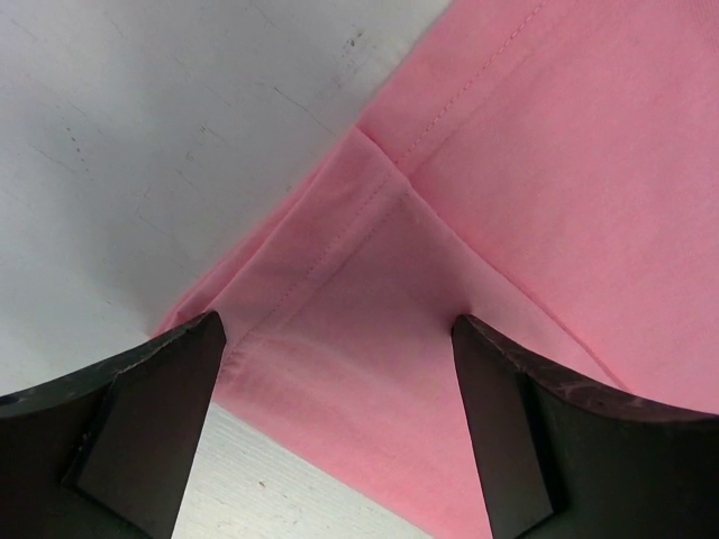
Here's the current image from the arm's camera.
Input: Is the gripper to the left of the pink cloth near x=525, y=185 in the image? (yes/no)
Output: yes
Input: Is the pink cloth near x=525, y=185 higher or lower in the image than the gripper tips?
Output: higher
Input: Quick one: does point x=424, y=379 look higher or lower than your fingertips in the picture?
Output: lower
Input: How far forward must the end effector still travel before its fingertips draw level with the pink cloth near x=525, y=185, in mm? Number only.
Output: 23
